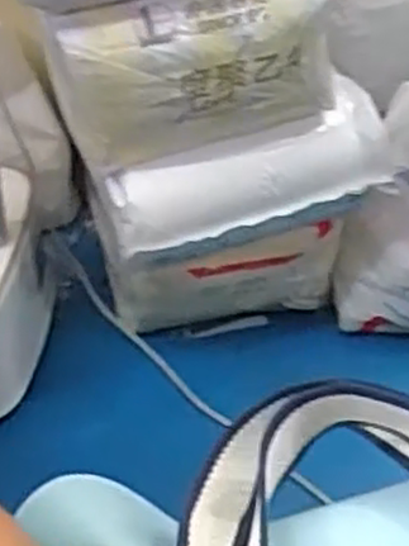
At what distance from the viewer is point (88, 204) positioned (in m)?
1.45

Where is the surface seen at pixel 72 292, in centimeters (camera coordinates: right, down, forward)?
(-19.8, 2.7, 137.0)

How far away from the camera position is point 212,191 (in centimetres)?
110.0

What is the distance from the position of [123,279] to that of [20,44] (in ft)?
1.34

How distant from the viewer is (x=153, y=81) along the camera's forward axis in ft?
3.19

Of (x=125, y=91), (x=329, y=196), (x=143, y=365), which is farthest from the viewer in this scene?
(x=143, y=365)

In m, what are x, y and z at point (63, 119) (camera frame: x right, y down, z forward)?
(-0.220, -0.239, 1.388)

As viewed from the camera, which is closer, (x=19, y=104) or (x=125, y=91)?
(x=125, y=91)

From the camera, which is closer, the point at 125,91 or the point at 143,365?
the point at 125,91

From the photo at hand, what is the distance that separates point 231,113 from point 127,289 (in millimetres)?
357

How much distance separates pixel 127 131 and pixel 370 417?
67.2 cm

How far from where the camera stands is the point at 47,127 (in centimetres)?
137.9

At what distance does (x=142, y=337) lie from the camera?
1341 mm

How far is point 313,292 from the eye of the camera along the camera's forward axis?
52.47 inches

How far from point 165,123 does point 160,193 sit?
9.9 cm

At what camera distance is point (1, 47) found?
1344 millimetres

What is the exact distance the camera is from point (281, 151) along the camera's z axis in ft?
3.68

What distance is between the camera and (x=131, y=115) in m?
1.00

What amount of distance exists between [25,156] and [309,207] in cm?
44.4

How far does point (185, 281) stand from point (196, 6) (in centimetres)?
42.6

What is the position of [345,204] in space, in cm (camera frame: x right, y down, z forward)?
(18.4, -9.0, 117.9)

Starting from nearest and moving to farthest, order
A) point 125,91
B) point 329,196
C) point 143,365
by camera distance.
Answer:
1. point 125,91
2. point 329,196
3. point 143,365
